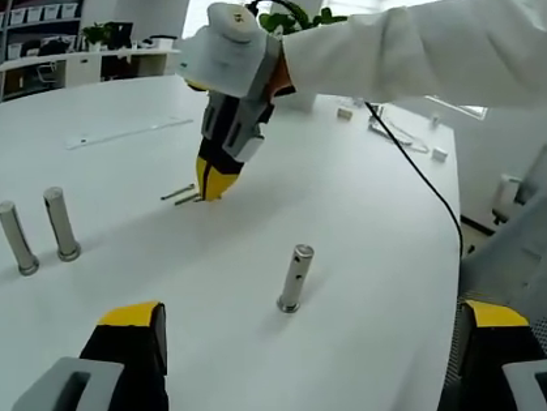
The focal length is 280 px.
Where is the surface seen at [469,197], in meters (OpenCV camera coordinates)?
(1.686, -0.043, 1.964)

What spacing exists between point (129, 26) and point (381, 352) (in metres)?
3.99

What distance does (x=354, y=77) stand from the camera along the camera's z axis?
0.718 feet

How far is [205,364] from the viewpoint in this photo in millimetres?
163

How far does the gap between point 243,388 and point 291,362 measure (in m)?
0.04

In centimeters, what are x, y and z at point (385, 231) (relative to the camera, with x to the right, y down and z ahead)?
(14.6, 3.6, 34.0)

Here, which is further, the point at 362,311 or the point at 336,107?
the point at 336,107

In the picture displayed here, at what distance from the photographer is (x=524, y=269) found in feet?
0.64

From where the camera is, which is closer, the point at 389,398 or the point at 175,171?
the point at 389,398

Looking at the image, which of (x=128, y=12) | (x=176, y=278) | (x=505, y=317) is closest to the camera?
(x=505, y=317)

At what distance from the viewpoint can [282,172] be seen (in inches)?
17.14

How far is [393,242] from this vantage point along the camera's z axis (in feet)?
1.06

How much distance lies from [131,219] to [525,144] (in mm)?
2545

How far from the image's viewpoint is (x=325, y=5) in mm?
2166

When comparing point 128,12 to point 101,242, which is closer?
point 101,242

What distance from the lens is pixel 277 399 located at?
5.85 inches

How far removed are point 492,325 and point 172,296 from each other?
8.33 inches

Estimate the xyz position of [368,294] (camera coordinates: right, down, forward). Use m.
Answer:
(0.089, 0.086, 0.243)

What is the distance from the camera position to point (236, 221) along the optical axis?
308 millimetres

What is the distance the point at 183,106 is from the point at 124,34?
10.551ft

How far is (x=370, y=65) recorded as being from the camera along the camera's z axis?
0.21 metres

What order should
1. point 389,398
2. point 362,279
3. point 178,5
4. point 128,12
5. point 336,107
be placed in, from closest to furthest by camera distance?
point 389,398
point 362,279
point 336,107
point 178,5
point 128,12

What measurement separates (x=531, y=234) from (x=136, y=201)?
45.7 cm
